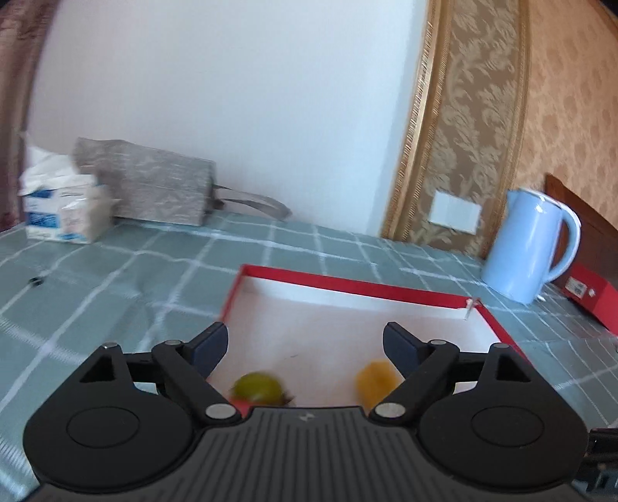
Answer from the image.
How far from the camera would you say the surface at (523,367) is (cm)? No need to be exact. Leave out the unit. 7
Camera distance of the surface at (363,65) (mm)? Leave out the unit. 652
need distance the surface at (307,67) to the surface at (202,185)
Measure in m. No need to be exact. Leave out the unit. 0.46
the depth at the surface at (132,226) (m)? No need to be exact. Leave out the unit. 0.42
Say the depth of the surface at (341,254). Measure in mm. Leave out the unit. 512
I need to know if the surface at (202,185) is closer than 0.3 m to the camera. No
